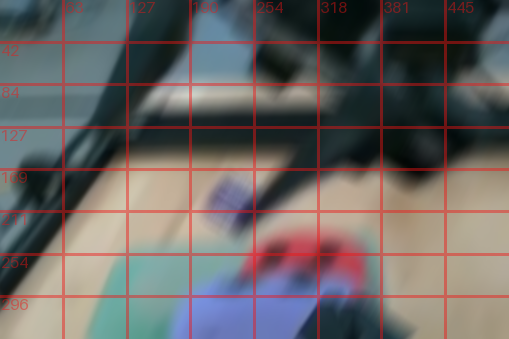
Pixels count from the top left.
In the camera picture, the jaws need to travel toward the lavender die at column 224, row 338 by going down.
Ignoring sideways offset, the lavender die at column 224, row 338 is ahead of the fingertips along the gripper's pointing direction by 7 cm.
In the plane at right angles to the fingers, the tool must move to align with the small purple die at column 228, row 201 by 4 cm to the left and 0 cm up.
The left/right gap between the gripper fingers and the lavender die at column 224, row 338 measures 4 cm to the left.
